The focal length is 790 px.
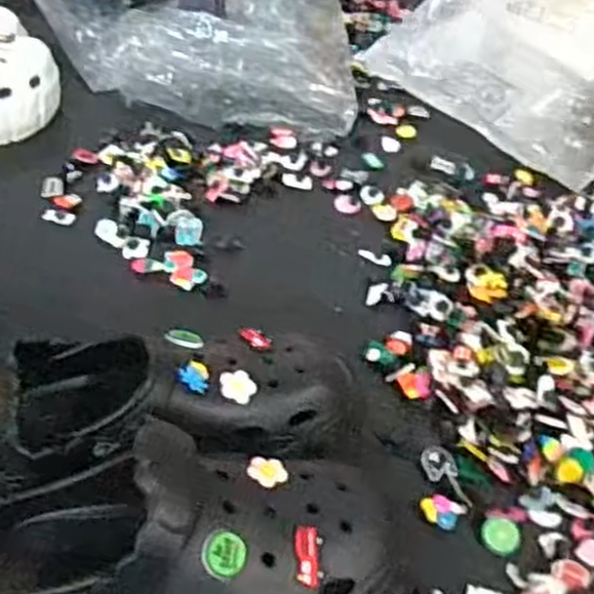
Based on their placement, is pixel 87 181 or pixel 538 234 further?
pixel 87 181

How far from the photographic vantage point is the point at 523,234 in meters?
0.746

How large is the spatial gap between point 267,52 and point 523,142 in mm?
316

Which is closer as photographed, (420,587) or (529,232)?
(420,587)

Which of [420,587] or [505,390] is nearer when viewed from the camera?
[420,587]

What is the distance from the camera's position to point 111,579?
0.422 metres

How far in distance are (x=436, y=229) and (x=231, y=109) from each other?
300 millimetres

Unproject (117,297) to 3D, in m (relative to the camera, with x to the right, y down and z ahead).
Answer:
(-0.159, 0.001, 0.703)

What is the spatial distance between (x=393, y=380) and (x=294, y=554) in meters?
0.232

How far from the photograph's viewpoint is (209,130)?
0.913 metres

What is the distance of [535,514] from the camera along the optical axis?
0.566 metres

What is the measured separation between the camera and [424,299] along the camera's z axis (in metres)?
0.724

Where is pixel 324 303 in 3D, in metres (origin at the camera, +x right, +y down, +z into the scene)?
(0.025, 0.006, 0.722)

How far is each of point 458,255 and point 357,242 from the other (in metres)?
0.099

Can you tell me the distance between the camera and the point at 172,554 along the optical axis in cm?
42.2

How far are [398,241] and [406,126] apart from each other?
22.6 cm

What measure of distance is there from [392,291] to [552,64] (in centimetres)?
36.5

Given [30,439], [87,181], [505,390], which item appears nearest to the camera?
[30,439]

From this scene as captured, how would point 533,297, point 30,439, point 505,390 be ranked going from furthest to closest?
point 533,297 → point 505,390 → point 30,439

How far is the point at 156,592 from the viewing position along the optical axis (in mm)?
429

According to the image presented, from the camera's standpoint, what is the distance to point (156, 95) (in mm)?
930

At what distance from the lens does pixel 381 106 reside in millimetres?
988

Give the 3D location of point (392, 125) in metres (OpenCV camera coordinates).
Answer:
(0.114, -0.203, 0.955)
